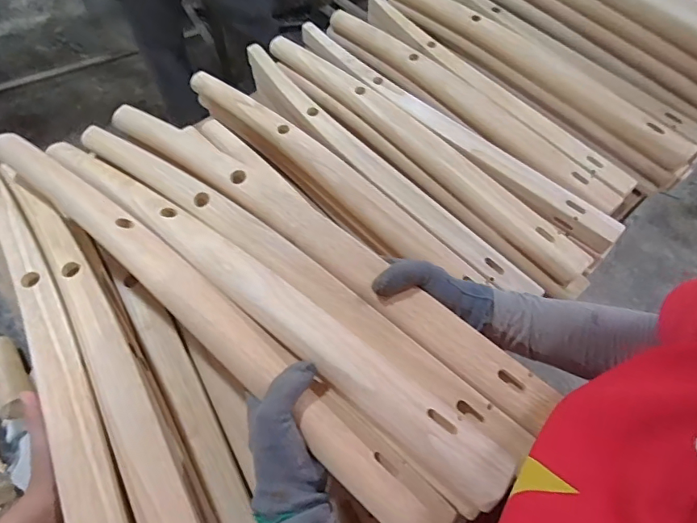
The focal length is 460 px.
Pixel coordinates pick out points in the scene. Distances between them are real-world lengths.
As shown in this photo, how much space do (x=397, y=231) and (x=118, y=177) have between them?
0.34m

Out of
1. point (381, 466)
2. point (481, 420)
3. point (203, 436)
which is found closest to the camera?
point (381, 466)

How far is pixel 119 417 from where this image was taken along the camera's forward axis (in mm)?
407

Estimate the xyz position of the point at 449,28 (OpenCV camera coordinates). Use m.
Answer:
(0.187, -0.429, 0.841)

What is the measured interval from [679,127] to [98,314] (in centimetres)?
83.2

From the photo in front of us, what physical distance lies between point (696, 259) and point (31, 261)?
6.688ft

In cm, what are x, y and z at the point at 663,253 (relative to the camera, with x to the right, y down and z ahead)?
(117.7, -2.9, 170.5)

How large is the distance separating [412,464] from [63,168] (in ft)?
1.57

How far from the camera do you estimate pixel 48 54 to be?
2.13m

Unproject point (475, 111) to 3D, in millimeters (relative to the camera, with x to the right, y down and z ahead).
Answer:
(209, -246, 750)

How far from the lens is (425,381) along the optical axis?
414 mm

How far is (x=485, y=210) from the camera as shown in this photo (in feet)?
2.04

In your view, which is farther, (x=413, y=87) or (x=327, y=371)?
(x=413, y=87)

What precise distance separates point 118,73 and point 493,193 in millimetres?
2048

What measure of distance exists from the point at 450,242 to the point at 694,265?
1603mm

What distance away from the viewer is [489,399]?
0.41 meters

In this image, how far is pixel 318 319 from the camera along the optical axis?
424 millimetres

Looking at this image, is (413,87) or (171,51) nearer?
(413,87)

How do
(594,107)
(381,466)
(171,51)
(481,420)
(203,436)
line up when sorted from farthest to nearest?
(171,51) → (594,107) → (203,436) → (481,420) → (381,466)

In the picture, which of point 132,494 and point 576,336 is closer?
point 132,494

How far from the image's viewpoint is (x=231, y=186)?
0.51 metres

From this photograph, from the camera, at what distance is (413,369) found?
1.373 feet

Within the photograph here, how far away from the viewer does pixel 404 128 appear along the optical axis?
67.7cm
